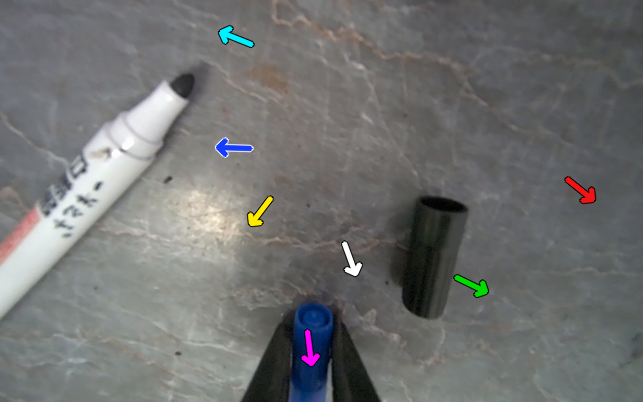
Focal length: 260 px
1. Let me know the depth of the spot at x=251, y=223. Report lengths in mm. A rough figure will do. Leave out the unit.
83
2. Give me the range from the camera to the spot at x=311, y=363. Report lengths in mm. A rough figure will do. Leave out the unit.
87
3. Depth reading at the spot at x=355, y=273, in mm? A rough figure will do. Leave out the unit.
90
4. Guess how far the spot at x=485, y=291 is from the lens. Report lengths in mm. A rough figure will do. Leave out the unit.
95
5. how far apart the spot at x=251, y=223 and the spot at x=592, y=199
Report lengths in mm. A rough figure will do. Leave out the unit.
109
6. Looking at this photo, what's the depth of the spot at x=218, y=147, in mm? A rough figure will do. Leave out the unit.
75
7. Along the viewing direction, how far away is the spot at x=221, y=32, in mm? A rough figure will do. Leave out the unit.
66
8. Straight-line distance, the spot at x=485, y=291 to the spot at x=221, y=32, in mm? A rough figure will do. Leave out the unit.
115
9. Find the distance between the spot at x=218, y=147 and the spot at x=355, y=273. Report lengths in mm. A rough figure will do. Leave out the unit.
60
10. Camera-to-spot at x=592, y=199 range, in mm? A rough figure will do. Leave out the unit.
86
